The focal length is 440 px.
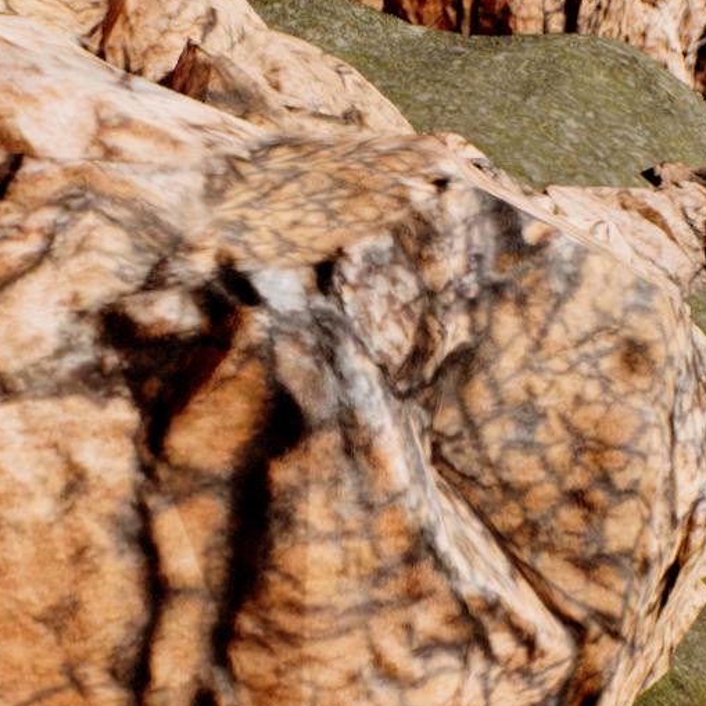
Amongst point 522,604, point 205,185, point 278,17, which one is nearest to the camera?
point 522,604

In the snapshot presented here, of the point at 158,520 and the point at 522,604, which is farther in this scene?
the point at 522,604

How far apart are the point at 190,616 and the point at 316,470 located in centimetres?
175

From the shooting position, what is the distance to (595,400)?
4.96 meters

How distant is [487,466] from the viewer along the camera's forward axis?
16.3 feet

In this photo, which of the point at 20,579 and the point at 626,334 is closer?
the point at 20,579

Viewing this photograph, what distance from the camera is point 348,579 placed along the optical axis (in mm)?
3656

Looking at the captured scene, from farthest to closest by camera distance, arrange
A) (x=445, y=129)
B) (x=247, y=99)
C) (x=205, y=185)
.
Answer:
1. (x=445, y=129)
2. (x=247, y=99)
3. (x=205, y=185)

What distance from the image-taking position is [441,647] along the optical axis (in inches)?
154

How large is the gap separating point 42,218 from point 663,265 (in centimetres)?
2122

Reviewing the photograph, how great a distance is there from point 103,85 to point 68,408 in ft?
12.3

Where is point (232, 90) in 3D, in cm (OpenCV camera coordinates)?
(-348, -761, 1314)

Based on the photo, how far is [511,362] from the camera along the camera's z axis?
500 cm

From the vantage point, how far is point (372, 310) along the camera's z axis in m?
4.27

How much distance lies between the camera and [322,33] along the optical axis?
3201 cm

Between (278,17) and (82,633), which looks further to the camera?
(278,17)

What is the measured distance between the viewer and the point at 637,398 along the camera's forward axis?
4.95m

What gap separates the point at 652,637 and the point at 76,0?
25.8m

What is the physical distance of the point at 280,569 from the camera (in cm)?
364

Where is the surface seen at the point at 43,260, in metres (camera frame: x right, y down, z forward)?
(-2.70, -0.81, 3.99)

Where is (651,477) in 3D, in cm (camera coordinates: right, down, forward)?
(338, 142, 488)

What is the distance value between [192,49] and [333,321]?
1392 cm

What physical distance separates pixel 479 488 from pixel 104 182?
16.1 feet
